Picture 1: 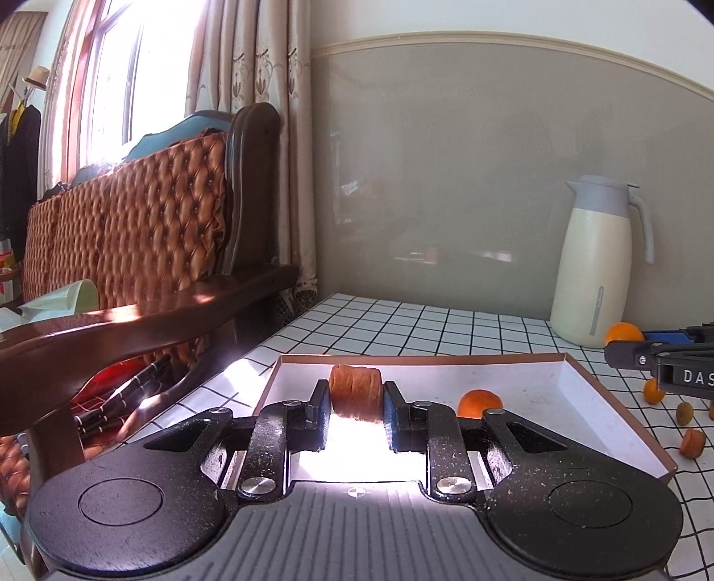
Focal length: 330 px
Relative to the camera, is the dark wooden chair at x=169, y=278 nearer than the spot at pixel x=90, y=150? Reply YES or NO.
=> YES
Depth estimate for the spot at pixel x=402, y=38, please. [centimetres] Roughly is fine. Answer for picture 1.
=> around 52 cm
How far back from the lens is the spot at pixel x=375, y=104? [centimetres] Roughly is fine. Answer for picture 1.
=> around 59 cm
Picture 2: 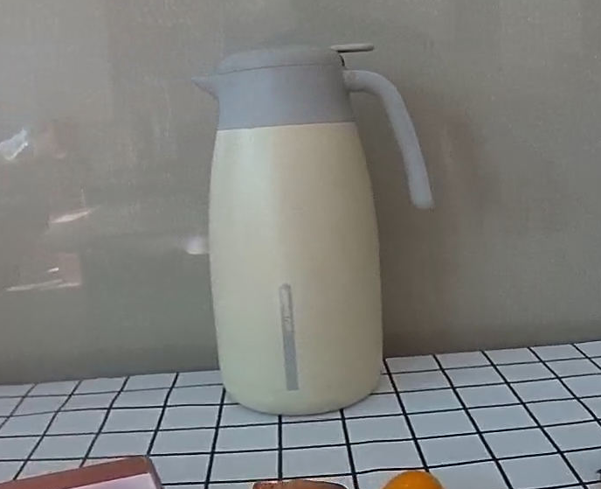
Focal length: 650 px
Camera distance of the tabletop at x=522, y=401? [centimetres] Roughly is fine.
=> around 49 cm
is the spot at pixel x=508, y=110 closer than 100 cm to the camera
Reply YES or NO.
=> YES
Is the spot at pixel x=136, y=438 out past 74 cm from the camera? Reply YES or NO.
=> NO
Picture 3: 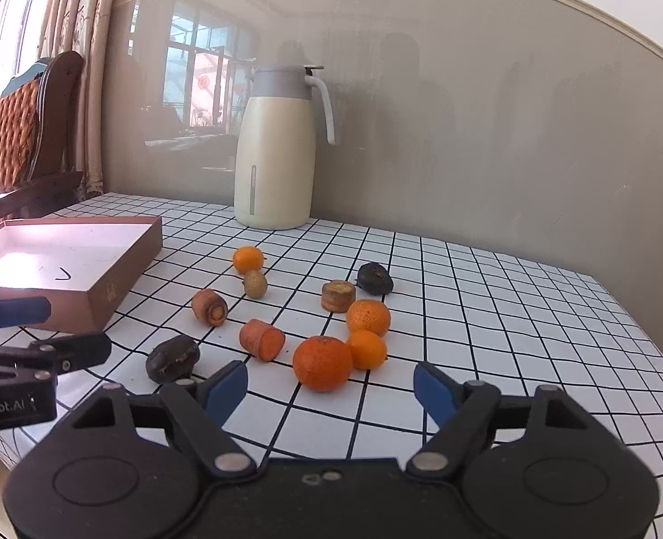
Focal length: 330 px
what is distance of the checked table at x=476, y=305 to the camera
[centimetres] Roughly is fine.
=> around 38 cm
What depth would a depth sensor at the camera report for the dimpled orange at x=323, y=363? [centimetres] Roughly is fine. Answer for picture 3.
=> around 22 cm
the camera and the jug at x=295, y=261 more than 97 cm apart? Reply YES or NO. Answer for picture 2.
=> NO
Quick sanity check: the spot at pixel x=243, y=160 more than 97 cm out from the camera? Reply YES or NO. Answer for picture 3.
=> NO
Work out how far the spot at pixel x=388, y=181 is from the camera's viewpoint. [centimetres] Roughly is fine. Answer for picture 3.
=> around 61 cm
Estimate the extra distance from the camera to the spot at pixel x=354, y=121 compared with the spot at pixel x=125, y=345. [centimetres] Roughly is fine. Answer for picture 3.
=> around 33 cm
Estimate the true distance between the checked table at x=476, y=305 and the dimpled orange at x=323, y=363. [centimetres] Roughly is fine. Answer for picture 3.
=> around 25 cm
